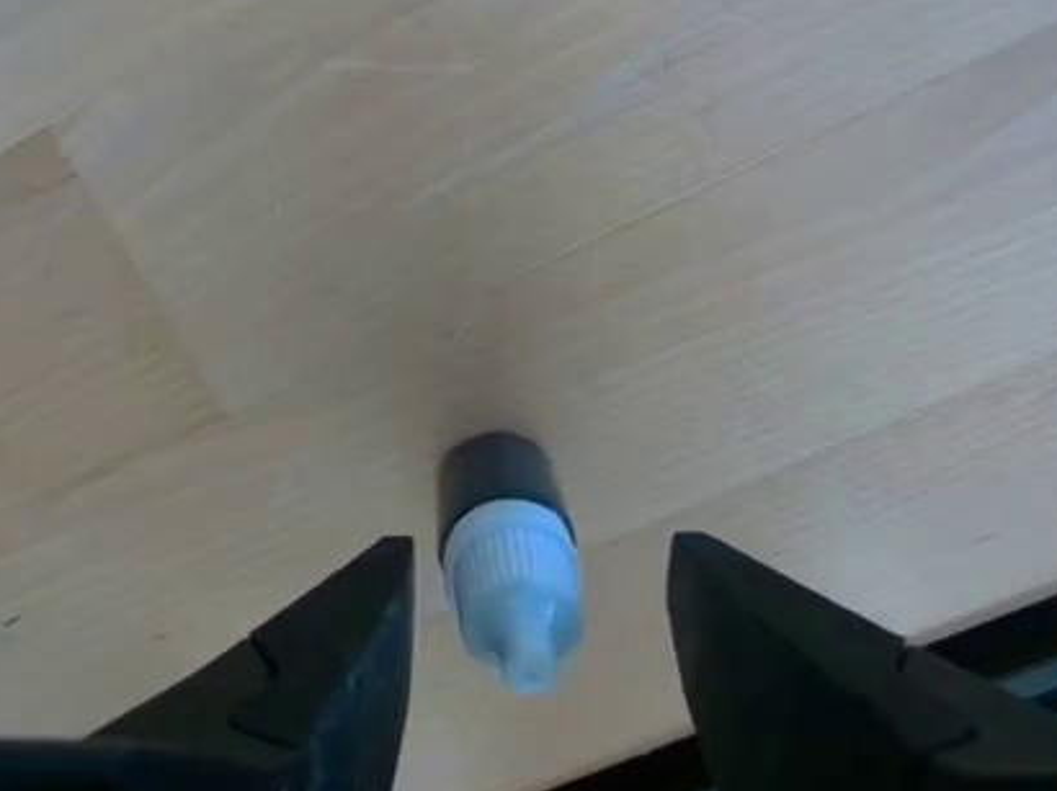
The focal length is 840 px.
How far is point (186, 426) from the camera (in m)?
0.139
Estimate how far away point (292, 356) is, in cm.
13.6
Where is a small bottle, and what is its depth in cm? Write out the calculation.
Position in the image: (511, 560)
Opposite edges: (446, 576), (575, 550)
Size in the image = √((575 - 446)² + (576 - 550)²) = 132 px
True size ≈ 2.0 cm
Depth = focal length × true size / size in the image = 840 × 2.0 / 132 = 12.7 cm
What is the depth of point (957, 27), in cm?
12.6
